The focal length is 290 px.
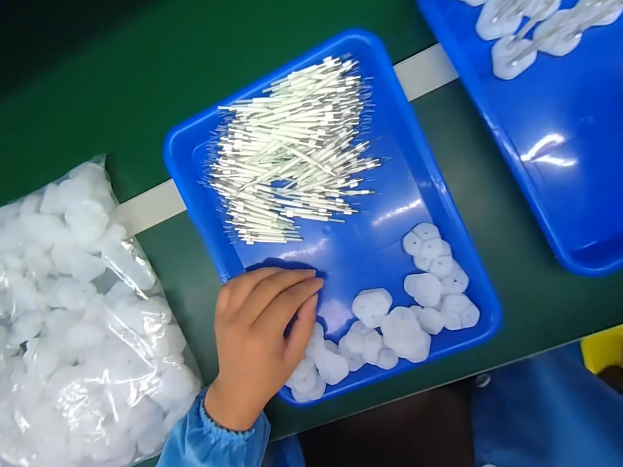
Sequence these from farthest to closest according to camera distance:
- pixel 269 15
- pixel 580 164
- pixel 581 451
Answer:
pixel 269 15 → pixel 580 164 → pixel 581 451

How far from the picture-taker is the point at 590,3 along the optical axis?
0.849 feet

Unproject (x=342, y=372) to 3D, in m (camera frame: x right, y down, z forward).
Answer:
(0.034, 0.148, 0.310)

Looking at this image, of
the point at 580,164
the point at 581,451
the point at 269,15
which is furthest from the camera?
the point at 269,15

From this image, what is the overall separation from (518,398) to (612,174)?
26.6 centimetres

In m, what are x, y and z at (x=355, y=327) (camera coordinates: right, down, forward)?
(0.048, 0.102, 0.317)

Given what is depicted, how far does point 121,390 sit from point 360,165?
0.355 m

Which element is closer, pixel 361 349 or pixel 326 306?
pixel 361 349

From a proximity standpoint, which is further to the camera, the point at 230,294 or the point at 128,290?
the point at 128,290

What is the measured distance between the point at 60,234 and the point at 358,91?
373mm

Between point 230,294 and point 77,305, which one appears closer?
point 230,294

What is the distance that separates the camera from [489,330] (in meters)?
0.289

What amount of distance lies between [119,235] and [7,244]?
0.138m

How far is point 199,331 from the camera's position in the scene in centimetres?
36.2

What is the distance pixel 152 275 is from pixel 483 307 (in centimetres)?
36.8

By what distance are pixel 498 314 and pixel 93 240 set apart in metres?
0.448

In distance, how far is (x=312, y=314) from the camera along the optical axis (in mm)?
296

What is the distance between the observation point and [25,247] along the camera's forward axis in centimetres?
34.8

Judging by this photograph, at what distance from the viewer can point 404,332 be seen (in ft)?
0.957

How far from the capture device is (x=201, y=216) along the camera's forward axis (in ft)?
1.054

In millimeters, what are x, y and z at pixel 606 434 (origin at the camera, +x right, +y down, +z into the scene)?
(243, 165, 240)

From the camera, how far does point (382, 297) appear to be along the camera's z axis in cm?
31.0

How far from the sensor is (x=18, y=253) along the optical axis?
0.349m
